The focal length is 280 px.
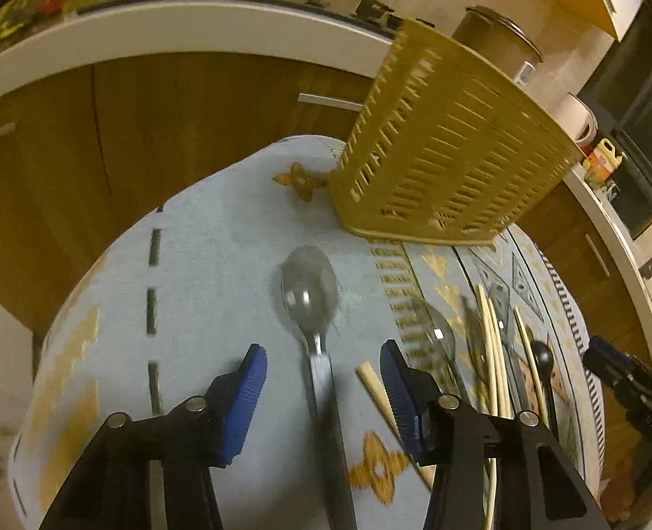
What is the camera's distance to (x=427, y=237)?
0.718 feet

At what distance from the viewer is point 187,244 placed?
6.04 inches

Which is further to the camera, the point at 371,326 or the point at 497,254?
the point at 497,254

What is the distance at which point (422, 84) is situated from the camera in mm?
112

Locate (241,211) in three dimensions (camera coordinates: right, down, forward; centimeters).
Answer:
(-5.6, -3.6, 18.0)

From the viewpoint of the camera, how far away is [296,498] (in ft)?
0.33

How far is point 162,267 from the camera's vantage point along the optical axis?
0.461ft

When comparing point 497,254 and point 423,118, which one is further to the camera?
point 497,254

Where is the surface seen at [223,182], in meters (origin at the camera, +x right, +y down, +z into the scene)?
(-0.074, -0.061, 0.189)

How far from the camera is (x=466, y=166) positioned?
0.15 meters

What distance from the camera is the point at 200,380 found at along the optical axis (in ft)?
0.39

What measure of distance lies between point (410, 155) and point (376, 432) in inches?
6.05

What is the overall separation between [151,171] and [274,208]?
22.2 cm

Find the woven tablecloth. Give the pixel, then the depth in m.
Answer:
[216,260], 0.155 m

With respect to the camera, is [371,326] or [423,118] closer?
[423,118]

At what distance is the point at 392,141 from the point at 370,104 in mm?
40

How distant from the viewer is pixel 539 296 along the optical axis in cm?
25.3

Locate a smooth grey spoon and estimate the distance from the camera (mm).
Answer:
[319,375], 136 mm

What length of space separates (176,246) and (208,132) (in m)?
0.20
